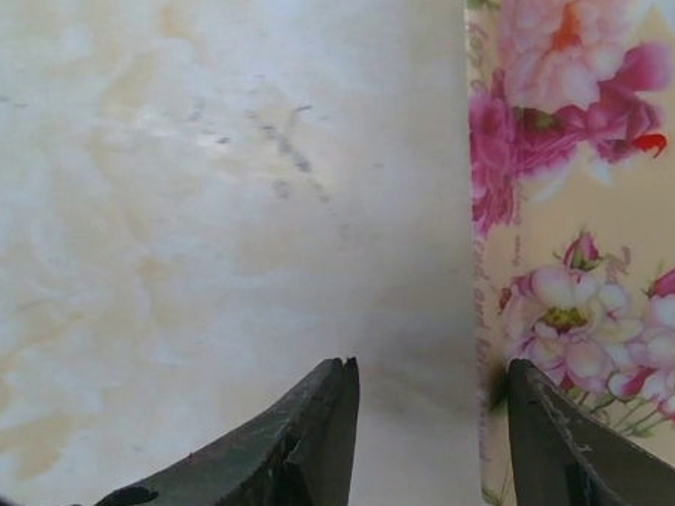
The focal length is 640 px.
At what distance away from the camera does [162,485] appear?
0.083 m

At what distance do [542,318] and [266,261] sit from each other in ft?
0.214

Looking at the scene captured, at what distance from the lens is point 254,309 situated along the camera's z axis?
15.9cm

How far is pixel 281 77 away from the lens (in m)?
0.138

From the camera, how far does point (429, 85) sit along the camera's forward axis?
0.133 meters

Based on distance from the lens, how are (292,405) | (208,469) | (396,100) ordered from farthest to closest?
(396,100) → (292,405) → (208,469)

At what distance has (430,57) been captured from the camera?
0.429ft

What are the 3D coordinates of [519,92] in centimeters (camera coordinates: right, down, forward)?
(3.7, -3.2, 12.7)

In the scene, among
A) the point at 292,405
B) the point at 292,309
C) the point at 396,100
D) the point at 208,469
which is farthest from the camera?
the point at 292,309

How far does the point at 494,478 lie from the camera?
162 millimetres

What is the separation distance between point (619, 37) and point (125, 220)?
0.114 metres

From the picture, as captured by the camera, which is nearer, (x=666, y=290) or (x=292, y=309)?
(x=666, y=290)

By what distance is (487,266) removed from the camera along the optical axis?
13.7 cm

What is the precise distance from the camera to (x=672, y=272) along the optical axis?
0.435ft

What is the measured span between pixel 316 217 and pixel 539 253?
0.165 feet

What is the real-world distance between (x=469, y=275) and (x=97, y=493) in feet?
0.405

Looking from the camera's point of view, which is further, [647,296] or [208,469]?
[647,296]

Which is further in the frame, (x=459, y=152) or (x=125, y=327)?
(x=125, y=327)

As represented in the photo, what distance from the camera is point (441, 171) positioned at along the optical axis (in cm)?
13.8

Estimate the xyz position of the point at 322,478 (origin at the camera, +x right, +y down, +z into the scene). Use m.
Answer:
(-0.002, 0.038, 0.108)

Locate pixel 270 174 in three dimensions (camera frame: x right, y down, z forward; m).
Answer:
(-0.014, -0.017, 0.146)

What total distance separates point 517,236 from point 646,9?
0.168 ft

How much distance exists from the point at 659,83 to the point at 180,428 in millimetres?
143
